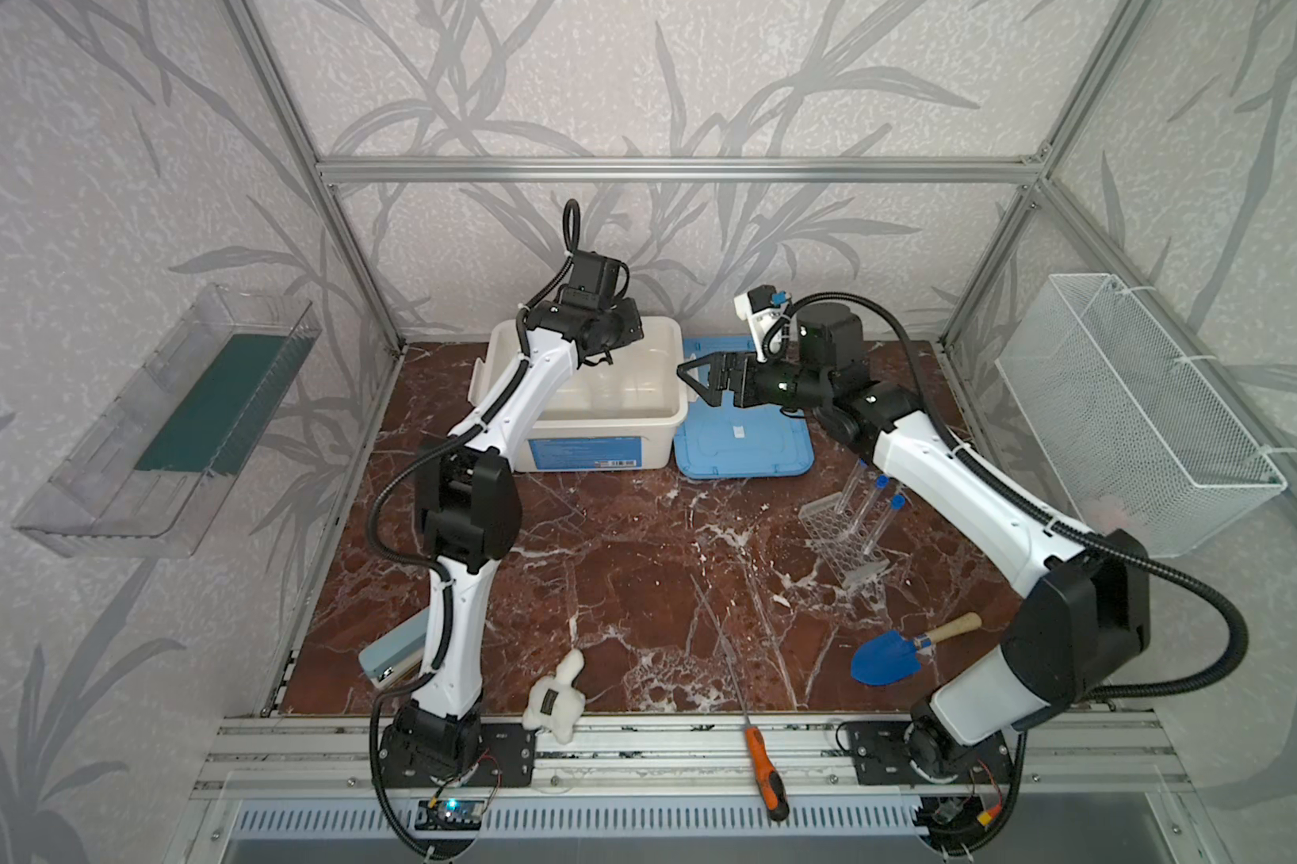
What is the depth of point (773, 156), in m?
0.975
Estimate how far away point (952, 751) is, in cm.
64.5
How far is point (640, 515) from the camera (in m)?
0.976
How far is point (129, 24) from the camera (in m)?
0.646
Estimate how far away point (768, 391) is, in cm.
69.8
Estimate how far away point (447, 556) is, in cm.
60.3
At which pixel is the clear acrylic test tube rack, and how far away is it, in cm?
(833, 524), 94.4 cm
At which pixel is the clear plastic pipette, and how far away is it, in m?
(727, 645), 0.840 m
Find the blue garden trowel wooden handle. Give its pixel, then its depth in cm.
(887, 657), 84.1 cm
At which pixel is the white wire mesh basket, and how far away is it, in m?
(1162, 465), 0.627 m
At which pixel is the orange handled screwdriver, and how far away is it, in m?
(771, 788), 0.706 m
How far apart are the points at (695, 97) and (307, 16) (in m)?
0.557
